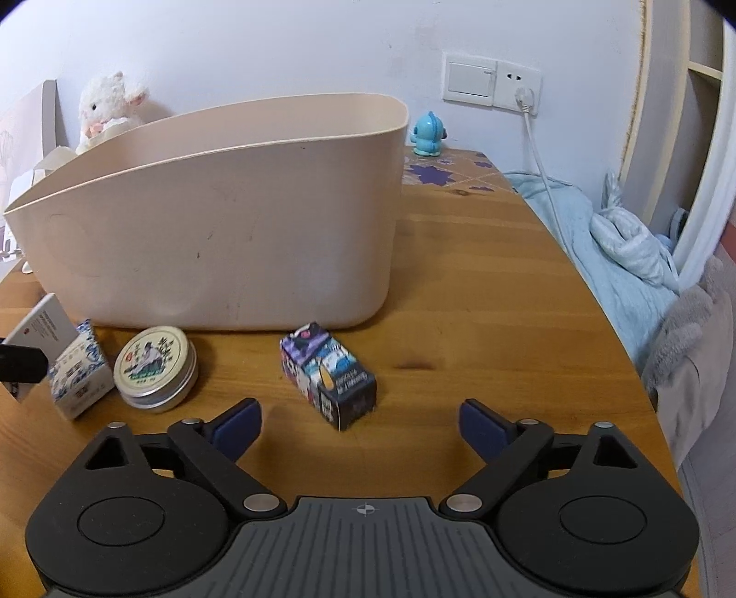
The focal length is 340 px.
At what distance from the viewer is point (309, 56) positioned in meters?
0.43

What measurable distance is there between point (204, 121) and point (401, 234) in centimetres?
22.8

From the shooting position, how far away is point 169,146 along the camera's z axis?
0.931ft

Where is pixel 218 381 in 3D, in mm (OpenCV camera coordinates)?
(-84, 33, 185)

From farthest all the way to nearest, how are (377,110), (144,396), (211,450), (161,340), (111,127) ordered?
(111,127) > (377,110) > (161,340) > (144,396) > (211,450)

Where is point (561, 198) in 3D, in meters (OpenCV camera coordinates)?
(0.330, -0.211, 0.479)

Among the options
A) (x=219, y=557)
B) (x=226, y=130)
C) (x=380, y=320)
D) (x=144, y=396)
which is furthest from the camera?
(x=226, y=130)

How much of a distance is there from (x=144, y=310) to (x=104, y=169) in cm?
20.9

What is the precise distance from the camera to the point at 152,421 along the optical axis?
0.536ft

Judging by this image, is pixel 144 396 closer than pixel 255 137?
Yes

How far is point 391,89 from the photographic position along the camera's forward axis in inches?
18.36

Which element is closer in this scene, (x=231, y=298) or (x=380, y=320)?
(x=231, y=298)

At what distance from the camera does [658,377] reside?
25.8cm

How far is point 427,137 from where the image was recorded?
1.512 feet

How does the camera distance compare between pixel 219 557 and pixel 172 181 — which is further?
pixel 172 181

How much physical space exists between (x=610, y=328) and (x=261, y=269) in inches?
9.69

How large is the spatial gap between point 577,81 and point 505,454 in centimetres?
66.8

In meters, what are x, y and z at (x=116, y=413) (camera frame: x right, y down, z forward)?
(-0.149, 0.054, 0.164)

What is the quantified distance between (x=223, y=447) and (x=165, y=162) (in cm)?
11.5

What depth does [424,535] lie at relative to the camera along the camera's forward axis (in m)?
0.05

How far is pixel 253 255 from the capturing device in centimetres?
15.9

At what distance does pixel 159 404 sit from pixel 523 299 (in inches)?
9.82

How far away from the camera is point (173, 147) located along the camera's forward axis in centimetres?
28.5
